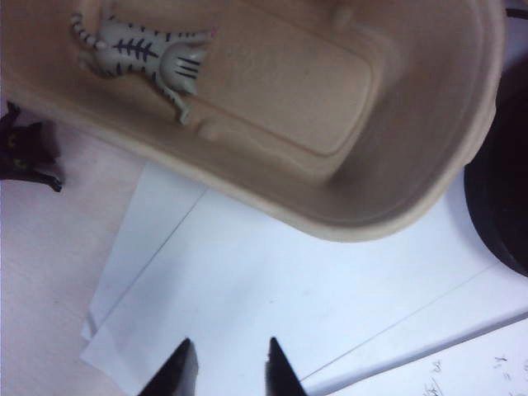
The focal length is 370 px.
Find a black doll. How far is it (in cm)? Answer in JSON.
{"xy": [20, 148], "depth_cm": 17.0}
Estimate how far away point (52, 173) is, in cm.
17.8
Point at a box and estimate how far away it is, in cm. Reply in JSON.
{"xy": [395, 223], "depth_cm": 13.3}
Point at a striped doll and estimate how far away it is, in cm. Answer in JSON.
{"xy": [144, 49], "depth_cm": 16.0}
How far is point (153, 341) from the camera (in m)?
0.182
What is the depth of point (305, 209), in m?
0.138
